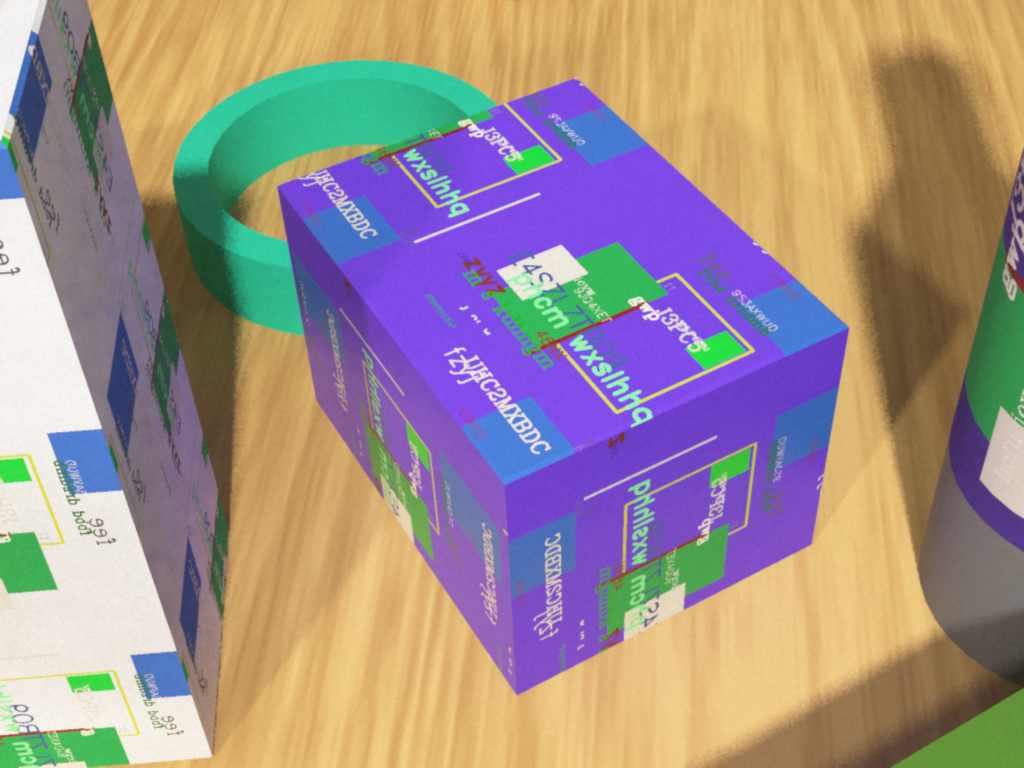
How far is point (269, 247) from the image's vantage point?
389 millimetres

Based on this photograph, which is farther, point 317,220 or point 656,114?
point 656,114

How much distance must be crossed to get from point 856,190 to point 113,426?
0.259 meters

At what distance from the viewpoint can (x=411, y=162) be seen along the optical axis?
336mm

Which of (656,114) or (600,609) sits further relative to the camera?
(656,114)

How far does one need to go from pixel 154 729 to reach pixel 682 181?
0.160m

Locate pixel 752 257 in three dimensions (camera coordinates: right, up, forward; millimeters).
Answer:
(50, 26, 310)

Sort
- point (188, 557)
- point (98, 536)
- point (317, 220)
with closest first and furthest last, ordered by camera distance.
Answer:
point (98, 536), point (188, 557), point (317, 220)

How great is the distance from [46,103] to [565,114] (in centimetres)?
15.1

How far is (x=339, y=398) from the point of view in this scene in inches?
14.11

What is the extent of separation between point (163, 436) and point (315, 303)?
6.7cm

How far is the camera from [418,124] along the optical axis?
17.65 inches

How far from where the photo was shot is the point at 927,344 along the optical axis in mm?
390

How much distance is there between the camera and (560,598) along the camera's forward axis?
30.3cm

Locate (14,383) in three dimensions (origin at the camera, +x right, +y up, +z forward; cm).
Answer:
(-7.7, 0.0, 23.1)

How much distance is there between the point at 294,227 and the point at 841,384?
0.475ft

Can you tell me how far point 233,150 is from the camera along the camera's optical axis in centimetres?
43.3

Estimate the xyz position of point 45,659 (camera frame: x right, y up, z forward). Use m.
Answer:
(-0.088, -0.052, 0.282)

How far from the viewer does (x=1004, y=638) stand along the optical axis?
31.1 cm

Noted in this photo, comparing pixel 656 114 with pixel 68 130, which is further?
pixel 656 114

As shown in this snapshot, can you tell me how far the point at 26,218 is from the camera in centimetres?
20.8

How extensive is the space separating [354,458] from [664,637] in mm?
91

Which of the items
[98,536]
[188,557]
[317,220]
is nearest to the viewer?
[98,536]
